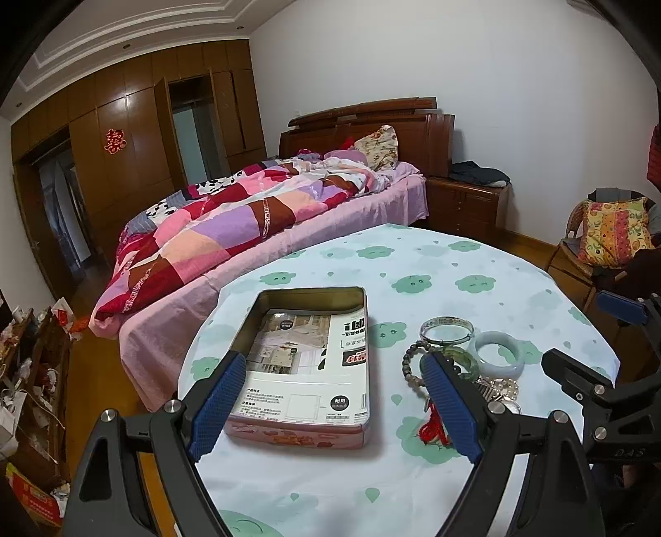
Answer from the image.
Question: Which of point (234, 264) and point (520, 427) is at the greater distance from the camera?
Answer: Farther: point (234, 264)

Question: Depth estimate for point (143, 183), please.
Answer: It's roughly 2.24 m from the lens.

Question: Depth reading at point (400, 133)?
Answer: 1.63 m or so.

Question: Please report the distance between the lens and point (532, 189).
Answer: The camera is 1.30 m from point (532, 189).

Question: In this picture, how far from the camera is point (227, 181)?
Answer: The depth is 1.96 m.

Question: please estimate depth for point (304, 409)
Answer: It's about 0.24 m away.

